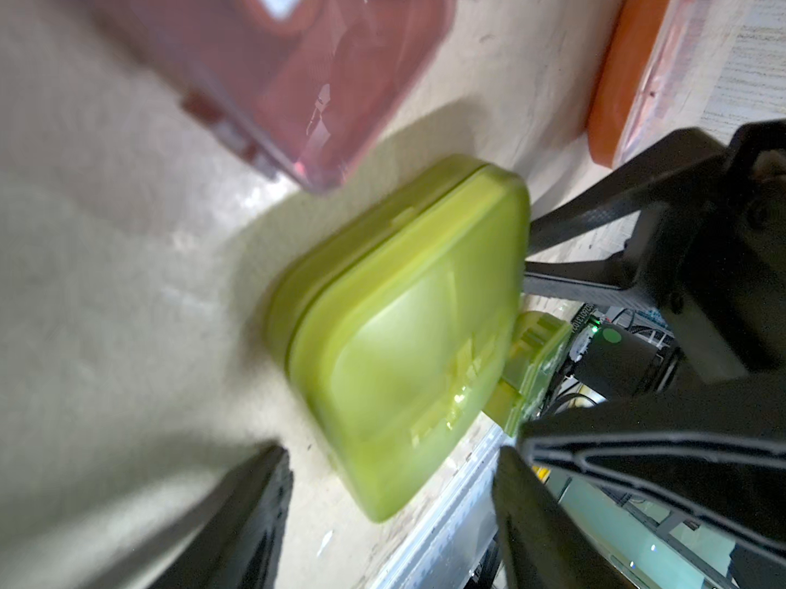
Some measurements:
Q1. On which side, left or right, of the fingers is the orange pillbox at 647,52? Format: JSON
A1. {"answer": "right"}

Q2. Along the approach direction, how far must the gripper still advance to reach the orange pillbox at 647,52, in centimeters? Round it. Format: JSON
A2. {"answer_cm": 8}

